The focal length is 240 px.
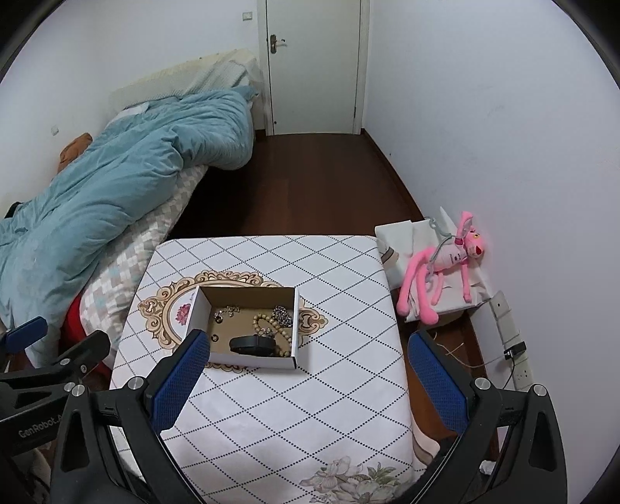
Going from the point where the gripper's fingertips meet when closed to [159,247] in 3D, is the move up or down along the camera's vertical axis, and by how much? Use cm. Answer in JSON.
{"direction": "up", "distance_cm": 7.9}

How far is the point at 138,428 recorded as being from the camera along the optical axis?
0.141 feet

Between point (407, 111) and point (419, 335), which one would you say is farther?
point (407, 111)

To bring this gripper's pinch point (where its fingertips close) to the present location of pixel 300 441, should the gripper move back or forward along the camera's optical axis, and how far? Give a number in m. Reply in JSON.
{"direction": "forward", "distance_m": 0.159}

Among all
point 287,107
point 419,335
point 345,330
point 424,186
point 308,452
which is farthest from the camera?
point 287,107

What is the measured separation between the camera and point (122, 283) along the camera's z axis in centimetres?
45.1

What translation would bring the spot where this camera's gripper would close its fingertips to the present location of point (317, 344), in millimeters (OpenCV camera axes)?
(14, 102, 265)

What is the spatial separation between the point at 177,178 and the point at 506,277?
1190mm

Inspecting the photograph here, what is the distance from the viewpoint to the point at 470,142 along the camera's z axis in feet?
2.143

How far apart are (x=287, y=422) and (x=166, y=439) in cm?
21.8

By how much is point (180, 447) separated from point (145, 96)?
2.511m

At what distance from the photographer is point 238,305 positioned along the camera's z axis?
42.8cm

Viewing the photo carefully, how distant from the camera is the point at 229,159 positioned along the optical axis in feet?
3.294

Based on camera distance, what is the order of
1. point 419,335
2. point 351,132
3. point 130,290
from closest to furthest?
point 419,335, point 130,290, point 351,132

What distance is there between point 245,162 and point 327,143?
90.5 cm

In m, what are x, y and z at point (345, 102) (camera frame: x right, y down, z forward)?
(0.339, -1.471, 1.817)

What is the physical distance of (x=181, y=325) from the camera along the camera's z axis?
0.410 metres

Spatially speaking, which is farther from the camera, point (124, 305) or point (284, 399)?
point (124, 305)

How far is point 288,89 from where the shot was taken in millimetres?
1703

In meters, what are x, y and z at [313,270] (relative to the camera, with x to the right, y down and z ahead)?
(0.011, 0.013, 0.495)

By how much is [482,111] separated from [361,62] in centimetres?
155.1

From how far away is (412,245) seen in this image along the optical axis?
866 mm

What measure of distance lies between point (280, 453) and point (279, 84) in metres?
2.320

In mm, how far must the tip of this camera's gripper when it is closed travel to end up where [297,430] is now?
277

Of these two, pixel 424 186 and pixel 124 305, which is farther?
pixel 424 186

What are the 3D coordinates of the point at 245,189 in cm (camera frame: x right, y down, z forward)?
(-40.4, -48.1, 145.7)

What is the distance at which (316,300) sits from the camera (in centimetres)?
45.0
